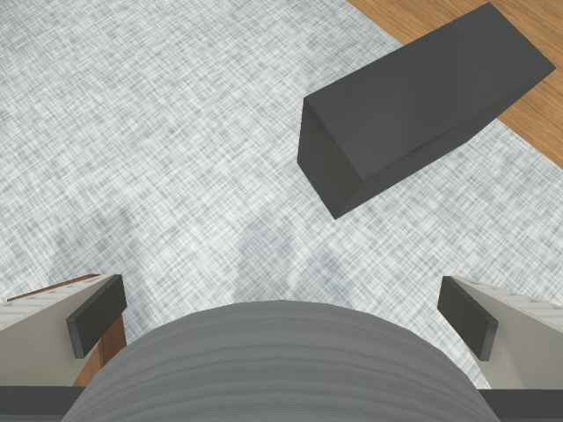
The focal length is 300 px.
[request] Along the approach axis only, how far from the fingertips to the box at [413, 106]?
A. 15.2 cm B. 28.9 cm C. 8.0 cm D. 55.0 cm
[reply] C
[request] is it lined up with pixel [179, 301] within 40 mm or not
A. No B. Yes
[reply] A
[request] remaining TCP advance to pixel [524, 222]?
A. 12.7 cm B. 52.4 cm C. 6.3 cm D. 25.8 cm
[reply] A
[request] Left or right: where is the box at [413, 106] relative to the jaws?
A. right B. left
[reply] A
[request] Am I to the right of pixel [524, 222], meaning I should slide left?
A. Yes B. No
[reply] B
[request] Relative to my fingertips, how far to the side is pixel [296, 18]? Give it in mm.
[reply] Right: 13 mm.
